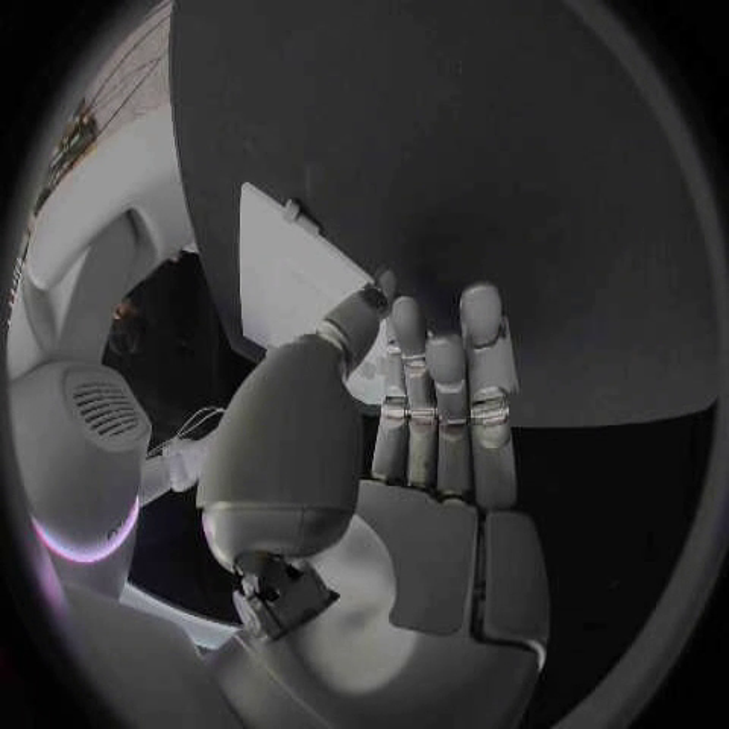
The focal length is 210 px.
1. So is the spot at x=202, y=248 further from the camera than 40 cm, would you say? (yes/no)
no
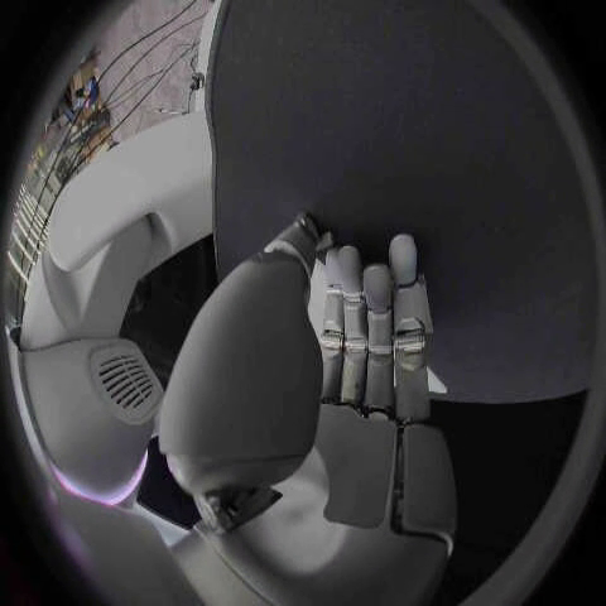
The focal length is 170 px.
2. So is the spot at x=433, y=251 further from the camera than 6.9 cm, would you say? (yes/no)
yes
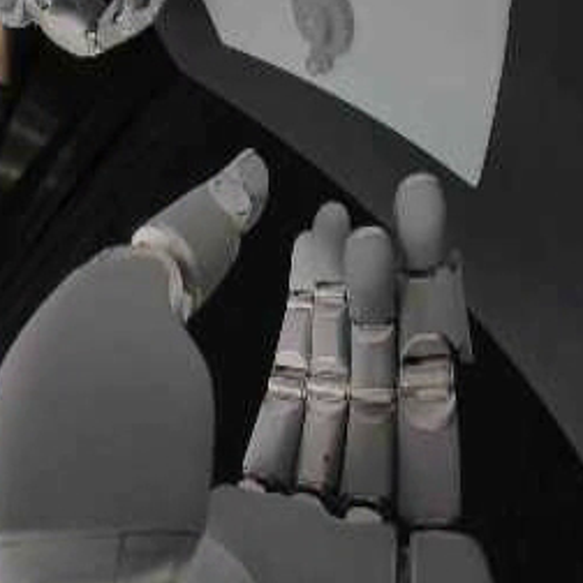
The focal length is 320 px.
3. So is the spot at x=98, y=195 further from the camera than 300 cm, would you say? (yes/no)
no
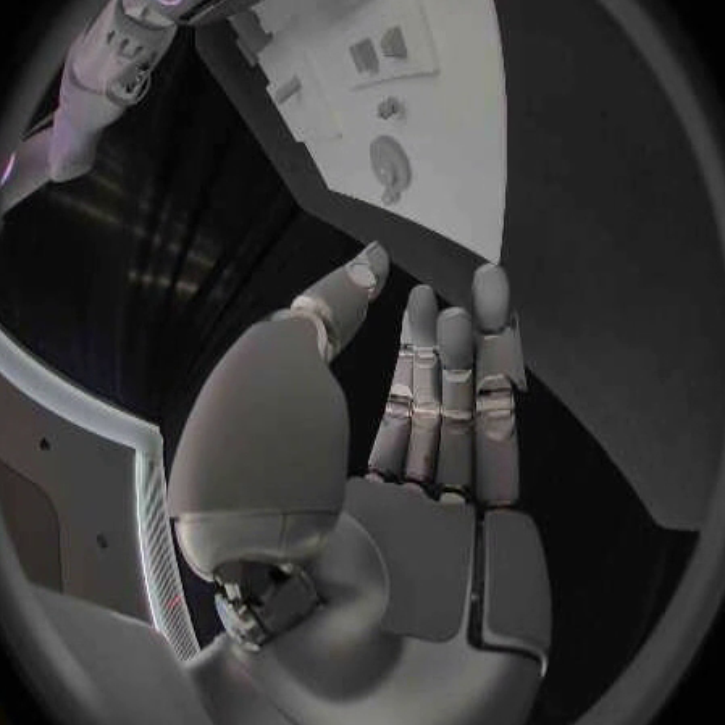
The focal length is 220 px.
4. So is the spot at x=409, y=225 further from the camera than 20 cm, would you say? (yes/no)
yes
